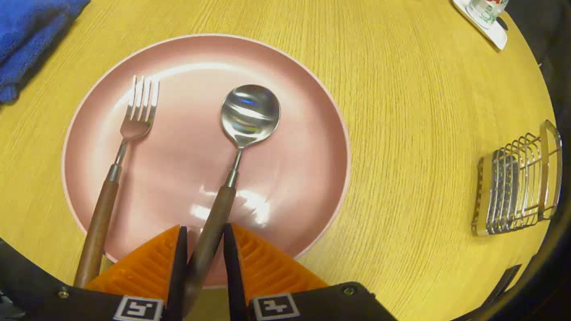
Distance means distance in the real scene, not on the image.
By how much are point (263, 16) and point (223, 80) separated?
109mm

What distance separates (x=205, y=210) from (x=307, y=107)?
10.0 cm

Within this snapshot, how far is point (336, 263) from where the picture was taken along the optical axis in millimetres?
160

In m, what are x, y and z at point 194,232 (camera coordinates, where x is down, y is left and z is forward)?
(0.050, 0.051, 0.147)

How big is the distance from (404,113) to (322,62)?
0.088 m

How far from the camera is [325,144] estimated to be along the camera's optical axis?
0.170 meters

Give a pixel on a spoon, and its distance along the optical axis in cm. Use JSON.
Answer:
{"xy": [250, 113], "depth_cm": 17.1}

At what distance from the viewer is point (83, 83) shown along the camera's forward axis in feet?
0.547

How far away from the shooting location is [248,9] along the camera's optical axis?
0.746ft

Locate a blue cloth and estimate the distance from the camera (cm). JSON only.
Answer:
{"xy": [9, 44], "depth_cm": 11.1}

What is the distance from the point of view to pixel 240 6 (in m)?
0.227

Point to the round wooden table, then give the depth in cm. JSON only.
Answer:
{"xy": [410, 66], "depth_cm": 24.1}

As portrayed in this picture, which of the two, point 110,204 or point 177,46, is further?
point 177,46

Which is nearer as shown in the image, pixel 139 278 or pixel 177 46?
pixel 139 278

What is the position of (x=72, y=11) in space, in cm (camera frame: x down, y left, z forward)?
(-17.9, 21.3, 16.7)

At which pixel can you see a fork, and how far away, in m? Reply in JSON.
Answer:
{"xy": [122, 151], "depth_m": 0.143}

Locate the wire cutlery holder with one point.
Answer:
(520,180)

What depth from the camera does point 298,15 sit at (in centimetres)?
23.6

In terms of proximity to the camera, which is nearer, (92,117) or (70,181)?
(70,181)

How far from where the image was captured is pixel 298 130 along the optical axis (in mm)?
177

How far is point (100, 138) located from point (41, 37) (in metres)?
0.147

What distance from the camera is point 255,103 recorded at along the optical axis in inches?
6.85

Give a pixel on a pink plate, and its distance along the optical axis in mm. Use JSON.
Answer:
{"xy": [309, 99], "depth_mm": 174}
